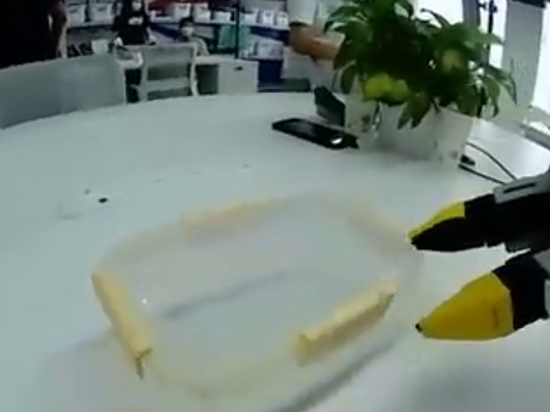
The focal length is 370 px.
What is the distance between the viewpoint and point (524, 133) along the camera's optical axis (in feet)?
9.656

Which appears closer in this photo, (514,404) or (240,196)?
(514,404)

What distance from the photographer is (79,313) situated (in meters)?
0.227

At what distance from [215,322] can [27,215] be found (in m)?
0.267

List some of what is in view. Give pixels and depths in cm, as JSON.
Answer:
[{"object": "potted plant", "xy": [421, 61], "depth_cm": 59.2}, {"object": "seated person", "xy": [20, 18], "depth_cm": 165.4}]

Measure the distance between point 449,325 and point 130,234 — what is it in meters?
0.282

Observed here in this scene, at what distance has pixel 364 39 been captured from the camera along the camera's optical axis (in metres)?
0.632

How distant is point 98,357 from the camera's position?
19.6 centimetres

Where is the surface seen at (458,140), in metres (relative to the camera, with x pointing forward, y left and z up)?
(0.627, -0.345, 0.132)

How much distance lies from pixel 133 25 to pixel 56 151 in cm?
425.6

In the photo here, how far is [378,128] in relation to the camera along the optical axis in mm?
734

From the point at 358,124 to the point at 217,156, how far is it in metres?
0.350

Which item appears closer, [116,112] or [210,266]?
[210,266]

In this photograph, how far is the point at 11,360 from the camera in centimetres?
17.7

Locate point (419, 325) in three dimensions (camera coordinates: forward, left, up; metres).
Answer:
(0.166, -0.073, -0.056)

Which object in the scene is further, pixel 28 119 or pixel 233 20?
pixel 233 20

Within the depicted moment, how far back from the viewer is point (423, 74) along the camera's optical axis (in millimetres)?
595

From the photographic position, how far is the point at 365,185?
509 millimetres
